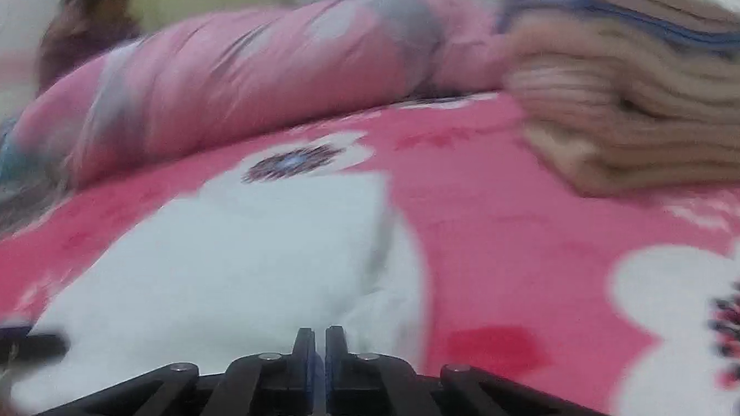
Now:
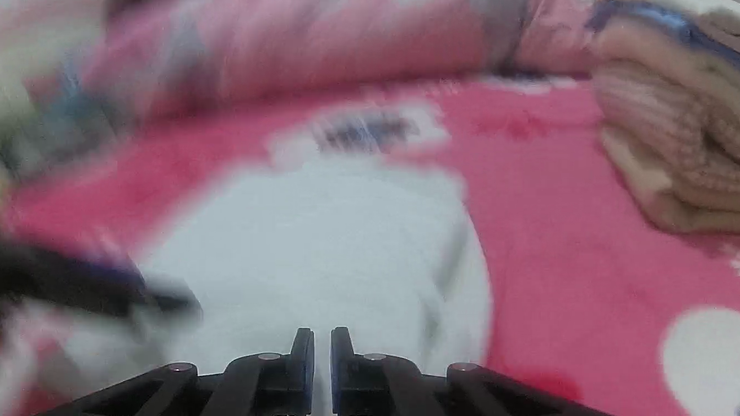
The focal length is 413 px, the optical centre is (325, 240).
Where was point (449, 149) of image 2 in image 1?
[375, 163]
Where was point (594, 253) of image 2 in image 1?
[527, 223]
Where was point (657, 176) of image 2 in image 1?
[579, 146]
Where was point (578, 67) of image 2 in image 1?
[497, 80]
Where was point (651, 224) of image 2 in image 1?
[580, 193]
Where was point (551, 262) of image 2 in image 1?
[485, 236]
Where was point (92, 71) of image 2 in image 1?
[26, 126]
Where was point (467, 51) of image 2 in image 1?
[386, 77]
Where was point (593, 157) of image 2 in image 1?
[516, 150]
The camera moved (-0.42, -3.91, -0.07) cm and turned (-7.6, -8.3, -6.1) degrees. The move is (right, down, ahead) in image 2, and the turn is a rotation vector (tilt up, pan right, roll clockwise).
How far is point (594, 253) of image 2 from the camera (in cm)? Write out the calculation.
In image 1: (527, 223)
Lens distortion: too large to triangulate
Depth: about 25.2 cm
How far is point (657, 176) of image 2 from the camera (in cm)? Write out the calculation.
In image 1: (579, 146)
Lens distortion: too large to triangulate
Depth: about 25.5 cm
